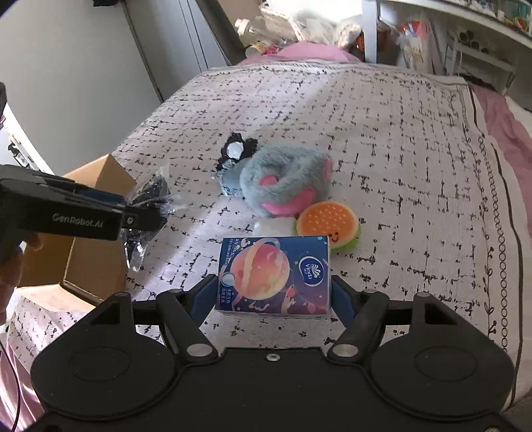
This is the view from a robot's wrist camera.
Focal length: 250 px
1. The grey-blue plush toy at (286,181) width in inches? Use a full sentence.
The width across the grey-blue plush toy at (286,181) works out to 3.6 inches.
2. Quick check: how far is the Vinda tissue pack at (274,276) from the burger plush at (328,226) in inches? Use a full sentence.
Measured point to point, the Vinda tissue pack at (274,276) and the burger plush at (328,226) are 4.2 inches apart.
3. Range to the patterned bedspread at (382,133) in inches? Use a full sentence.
The camera is separated from the patterned bedspread at (382,133) by 13.3 inches.
